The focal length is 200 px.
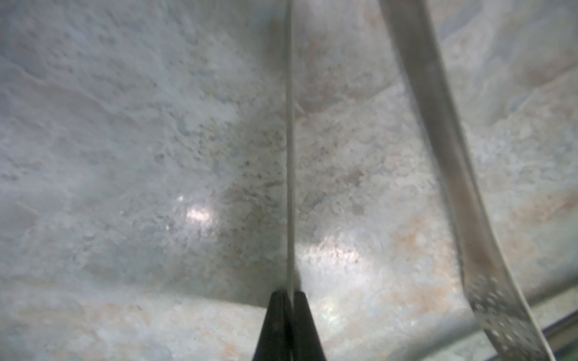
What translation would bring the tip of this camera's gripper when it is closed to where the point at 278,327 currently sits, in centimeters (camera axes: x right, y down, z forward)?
(-0.2, -0.2, -2.3)

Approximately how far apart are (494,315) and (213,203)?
158mm

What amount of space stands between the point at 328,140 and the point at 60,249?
0.382 ft

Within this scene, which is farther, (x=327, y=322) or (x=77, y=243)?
(x=327, y=322)

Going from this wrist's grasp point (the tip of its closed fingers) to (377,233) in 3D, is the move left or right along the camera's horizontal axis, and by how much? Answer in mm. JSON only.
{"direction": "right", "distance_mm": 41}

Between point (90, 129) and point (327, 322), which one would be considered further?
point (327, 322)

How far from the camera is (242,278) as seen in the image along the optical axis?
93mm

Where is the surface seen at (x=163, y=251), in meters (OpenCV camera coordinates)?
(-0.052, 0.027, 0.086)

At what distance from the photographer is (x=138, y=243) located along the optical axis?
0.277ft

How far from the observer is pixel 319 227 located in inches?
3.45

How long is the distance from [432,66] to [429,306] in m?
0.11

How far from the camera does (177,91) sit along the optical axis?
0.07 metres

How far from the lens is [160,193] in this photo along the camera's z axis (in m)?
0.08

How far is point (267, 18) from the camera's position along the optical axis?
64 mm

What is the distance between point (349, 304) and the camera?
0.336 feet

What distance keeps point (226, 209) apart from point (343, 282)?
65 mm

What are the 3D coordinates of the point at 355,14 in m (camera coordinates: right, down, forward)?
(0.022, -0.051, 0.065)

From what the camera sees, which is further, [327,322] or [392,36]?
[327,322]

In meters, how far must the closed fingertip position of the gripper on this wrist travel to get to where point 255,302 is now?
0.01

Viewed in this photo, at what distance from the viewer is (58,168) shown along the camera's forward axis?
0.07 metres

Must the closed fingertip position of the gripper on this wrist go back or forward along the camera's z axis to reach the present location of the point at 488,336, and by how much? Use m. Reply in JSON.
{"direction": "forward", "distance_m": 0.021}

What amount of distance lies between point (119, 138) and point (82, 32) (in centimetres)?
3.0

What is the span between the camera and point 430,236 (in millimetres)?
93

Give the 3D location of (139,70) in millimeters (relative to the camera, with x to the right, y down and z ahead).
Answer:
(-47, -35, 66)
